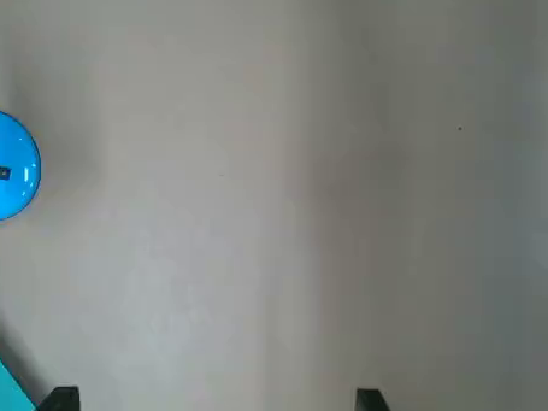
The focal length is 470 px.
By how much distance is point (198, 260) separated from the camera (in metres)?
0.59

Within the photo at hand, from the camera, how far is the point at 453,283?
61.1 centimetres

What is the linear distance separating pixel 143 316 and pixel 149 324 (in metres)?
0.01

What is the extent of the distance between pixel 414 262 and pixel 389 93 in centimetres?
21.4

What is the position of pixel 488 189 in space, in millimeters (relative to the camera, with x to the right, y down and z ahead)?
(269, -19, 607)

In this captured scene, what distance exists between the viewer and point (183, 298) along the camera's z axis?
596 mm

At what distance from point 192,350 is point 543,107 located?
539mm

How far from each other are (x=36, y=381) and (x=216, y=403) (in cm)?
24.4

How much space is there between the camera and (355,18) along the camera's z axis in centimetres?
59.0

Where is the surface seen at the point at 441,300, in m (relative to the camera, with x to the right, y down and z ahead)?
(0.217, 0.124, 0.612)

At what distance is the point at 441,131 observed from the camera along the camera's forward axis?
601 millimetres

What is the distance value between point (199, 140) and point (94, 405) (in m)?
0.38

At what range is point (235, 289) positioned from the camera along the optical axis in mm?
598

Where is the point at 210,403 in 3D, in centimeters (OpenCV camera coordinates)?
(-8.6, 26.6, 60.4)

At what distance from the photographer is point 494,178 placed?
607 mm

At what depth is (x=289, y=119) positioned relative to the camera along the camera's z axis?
591mm

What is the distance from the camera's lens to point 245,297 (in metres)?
0.60

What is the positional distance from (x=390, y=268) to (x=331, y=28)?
306 mm
